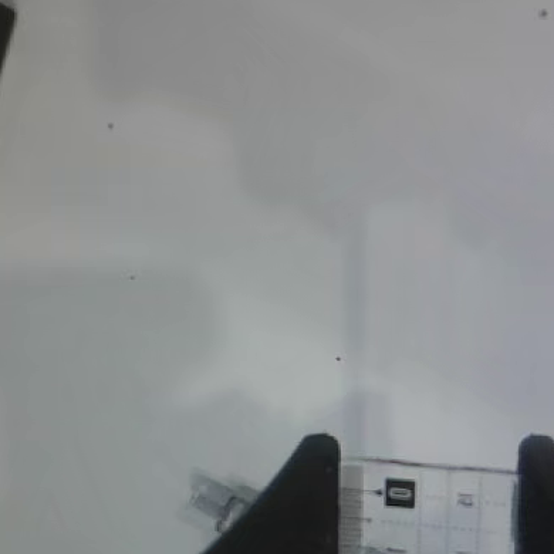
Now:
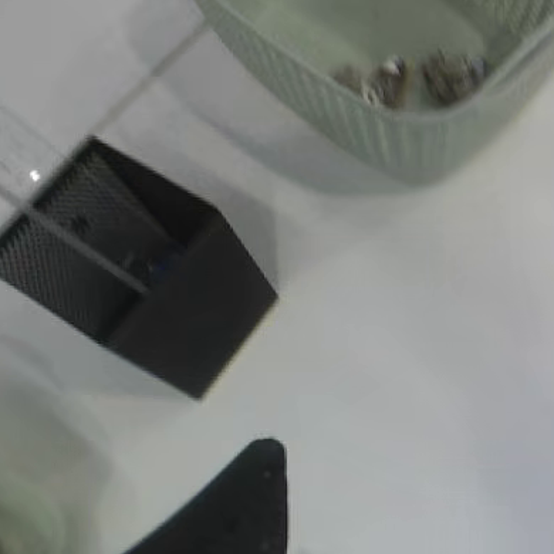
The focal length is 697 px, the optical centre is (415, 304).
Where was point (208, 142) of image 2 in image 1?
out of view
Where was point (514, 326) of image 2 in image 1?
out of view
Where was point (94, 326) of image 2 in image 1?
out of view
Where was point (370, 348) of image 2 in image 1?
[220, 91]
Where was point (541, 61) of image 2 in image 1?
out of view
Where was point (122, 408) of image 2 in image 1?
out of view
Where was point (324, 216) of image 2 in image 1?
out of view
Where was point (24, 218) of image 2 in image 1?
out of view
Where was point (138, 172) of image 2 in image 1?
out of view
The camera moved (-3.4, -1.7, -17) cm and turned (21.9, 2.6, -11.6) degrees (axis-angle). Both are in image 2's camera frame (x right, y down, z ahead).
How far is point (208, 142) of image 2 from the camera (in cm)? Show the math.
Same point in image 1: out of view, so can't triangulate
Depth by eye ≈ 42.4 cm
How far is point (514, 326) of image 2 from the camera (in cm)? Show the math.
Same point in image 1: out of view, so can't triangulate
Depth by eye ≈ 37.6 cm
